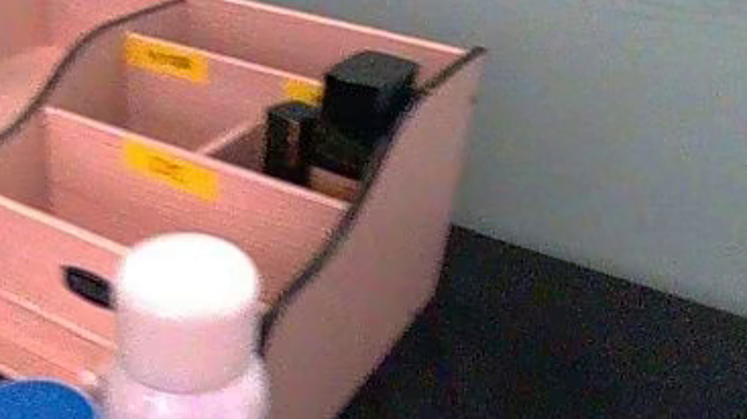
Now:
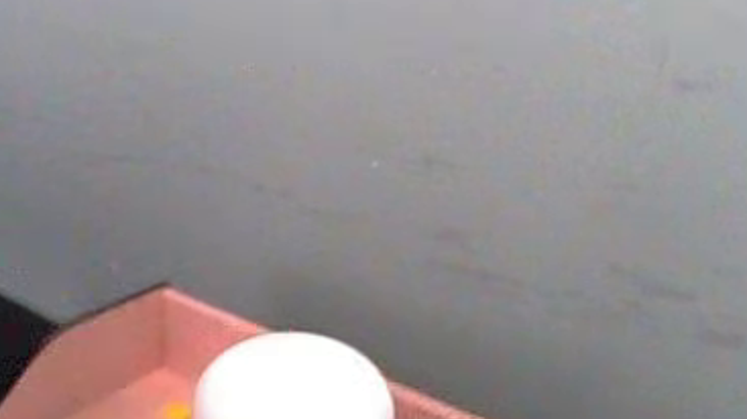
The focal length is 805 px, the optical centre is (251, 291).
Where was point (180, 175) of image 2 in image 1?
out of view
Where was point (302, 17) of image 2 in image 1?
out of view
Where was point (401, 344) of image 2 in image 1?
hidden
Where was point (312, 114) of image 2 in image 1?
out of view
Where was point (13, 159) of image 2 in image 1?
out of view
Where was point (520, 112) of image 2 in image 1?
out of view
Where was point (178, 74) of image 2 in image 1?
out of view
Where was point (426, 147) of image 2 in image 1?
out of view
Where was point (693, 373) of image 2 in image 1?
out of view
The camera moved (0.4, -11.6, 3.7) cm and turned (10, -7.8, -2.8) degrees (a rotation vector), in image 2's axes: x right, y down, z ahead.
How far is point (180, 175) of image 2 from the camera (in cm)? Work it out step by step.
Same point in image 1: out of view, so can't triangulate
Depth ≈ 57.0 cm
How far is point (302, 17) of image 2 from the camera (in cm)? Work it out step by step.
Same point in image 1: out of view, so can't triangulate
Depth ≈ 46.0 cm
